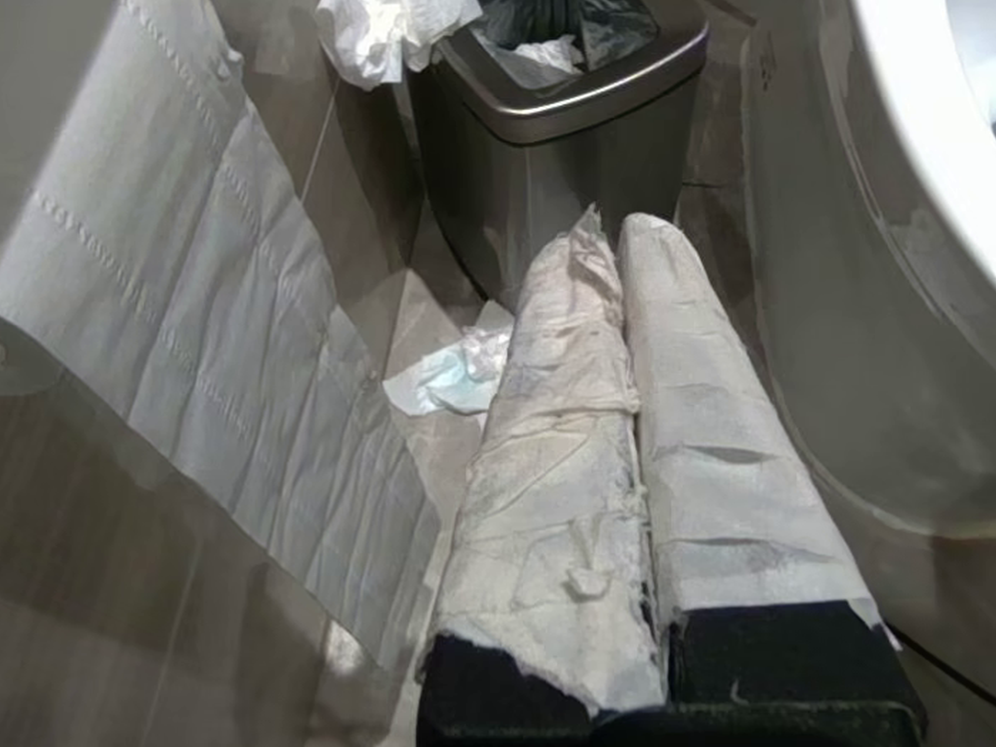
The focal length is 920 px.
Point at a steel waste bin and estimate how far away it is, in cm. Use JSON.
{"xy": [550, 121], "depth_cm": 62.2}
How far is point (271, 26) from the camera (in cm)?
55.0
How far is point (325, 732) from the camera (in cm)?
69.8
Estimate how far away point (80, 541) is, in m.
0.375
